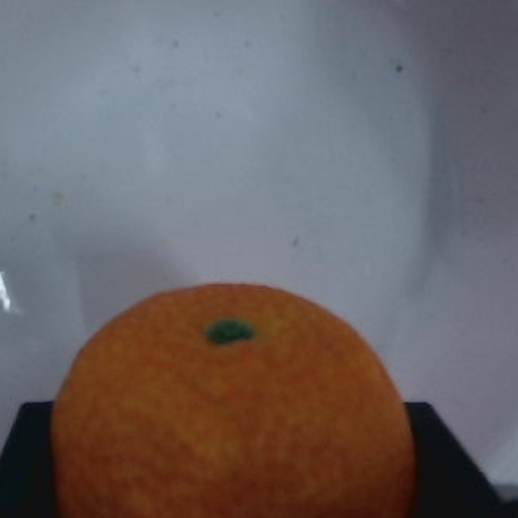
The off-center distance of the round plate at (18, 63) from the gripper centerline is 0.040 metres left.
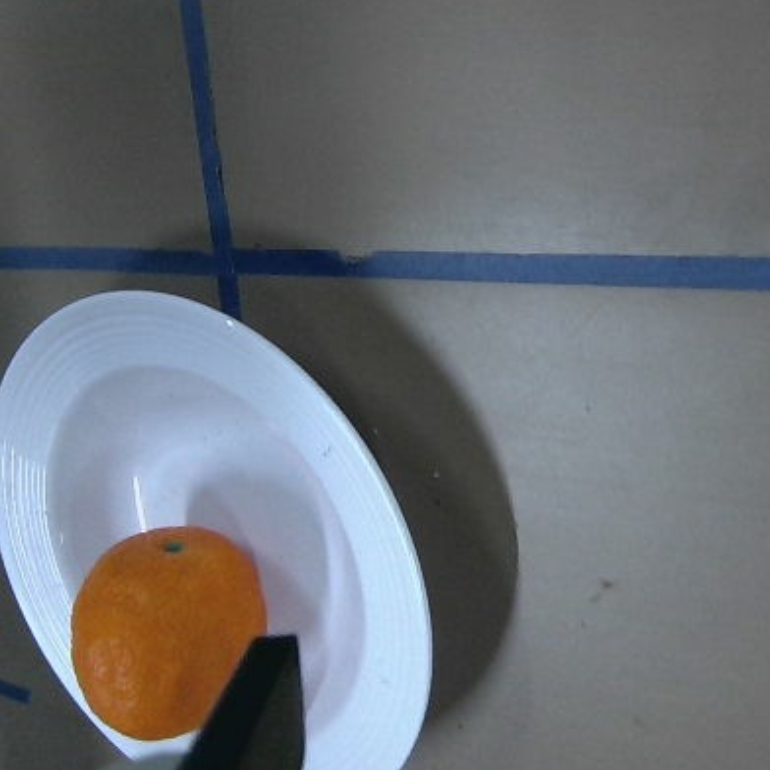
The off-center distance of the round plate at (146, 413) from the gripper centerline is 0.158 metres left.
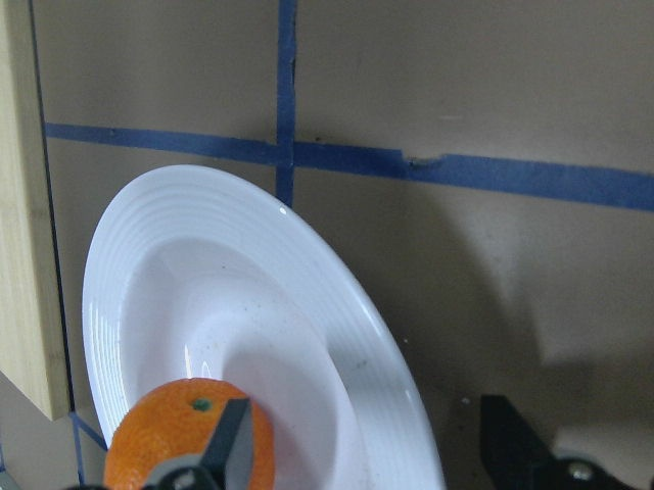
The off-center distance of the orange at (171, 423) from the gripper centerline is 0.076 metres left.
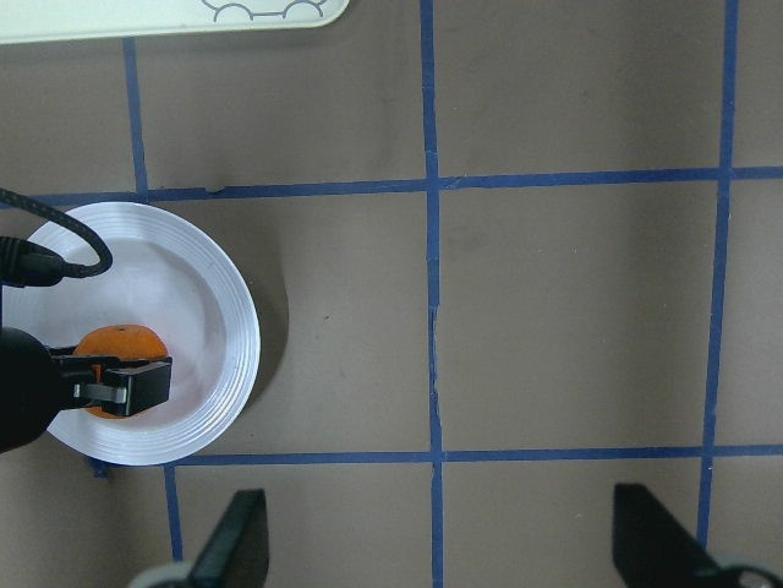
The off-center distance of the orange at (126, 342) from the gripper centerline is 0.224 metres left.
